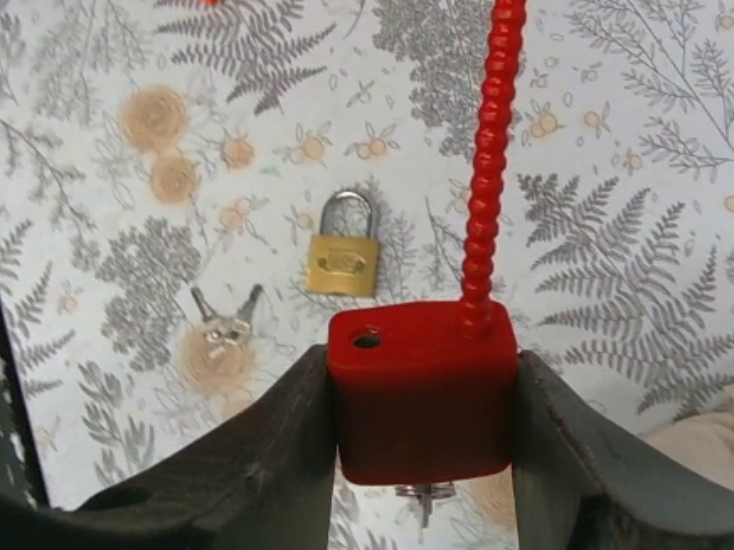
Looking through the camera, the spot at (234, 54) is about 43.8 cm away.
From the lens, the spot at (595, 172) is about 38.9 cm away.
Comparing how far the spot at (332, 449) and the spot at (66, 310) are from the camera, the nearer is the spot at (332, 449).
